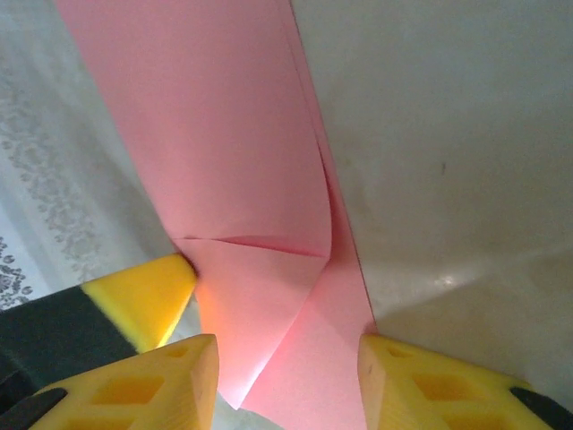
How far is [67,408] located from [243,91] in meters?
0.073

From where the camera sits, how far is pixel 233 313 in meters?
0.141

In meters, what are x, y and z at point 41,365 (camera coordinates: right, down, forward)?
(-0.081, 0.049, 0.116)

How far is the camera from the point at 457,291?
0.067m

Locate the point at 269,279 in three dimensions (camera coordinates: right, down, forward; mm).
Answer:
(-6, 19, 112)

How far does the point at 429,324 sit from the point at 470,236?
2.5cm

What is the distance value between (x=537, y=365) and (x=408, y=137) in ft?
0.154

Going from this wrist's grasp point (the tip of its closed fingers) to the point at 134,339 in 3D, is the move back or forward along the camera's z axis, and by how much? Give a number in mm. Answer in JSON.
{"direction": "forward", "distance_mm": 27}

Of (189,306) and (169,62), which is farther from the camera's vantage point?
(189,306)

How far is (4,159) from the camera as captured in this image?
0.522 m

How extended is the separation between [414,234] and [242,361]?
113 millimetres

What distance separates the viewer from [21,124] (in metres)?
0.276

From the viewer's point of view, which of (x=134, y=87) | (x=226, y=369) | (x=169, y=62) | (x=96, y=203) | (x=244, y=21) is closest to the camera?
(x=244, y=21)

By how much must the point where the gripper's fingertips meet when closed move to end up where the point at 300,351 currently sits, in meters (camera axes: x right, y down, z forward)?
(0.004, 0.009, 0.025)

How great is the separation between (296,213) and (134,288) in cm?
7.5

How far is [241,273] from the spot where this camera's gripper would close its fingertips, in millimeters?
38

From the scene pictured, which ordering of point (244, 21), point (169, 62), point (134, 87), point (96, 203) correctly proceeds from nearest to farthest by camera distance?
point (244, 21), point (169, 62), point (134, 87), point (96, 203)

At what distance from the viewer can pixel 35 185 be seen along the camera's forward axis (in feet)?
1.882

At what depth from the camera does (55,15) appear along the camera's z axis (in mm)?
143

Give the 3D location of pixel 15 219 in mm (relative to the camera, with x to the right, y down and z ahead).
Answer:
(-460, 2, 592)

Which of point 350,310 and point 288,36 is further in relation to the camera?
point 350,310

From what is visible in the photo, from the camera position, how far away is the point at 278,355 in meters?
0.131

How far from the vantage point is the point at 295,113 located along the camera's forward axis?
0.077 metres

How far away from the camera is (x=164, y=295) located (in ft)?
0.443

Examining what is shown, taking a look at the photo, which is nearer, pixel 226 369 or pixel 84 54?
pixel 84 54

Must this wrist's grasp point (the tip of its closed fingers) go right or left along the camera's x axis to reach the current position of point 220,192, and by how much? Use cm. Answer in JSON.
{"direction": "left", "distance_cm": 2.1}

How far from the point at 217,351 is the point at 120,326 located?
0.157 ft
